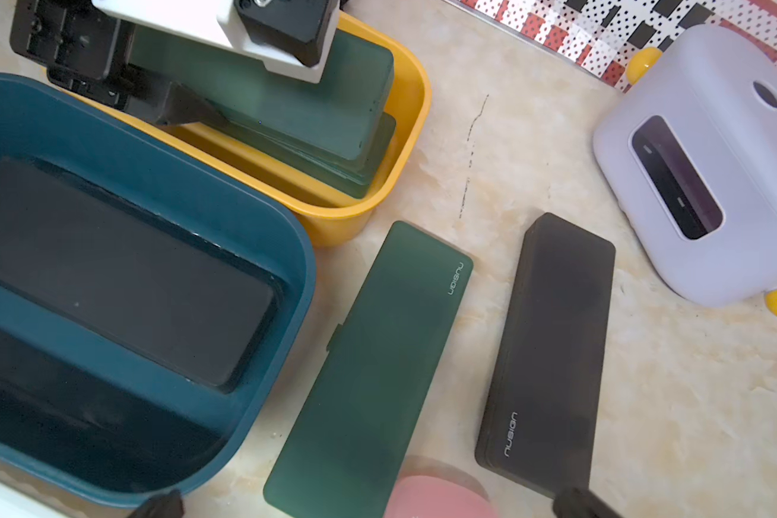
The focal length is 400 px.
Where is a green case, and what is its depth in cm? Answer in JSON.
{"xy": [335, 472], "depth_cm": 23.6}
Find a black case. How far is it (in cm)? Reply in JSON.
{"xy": [541, 412], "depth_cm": 27.2}
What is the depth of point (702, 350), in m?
0.347
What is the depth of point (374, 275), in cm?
28.4
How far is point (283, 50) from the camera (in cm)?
16.6
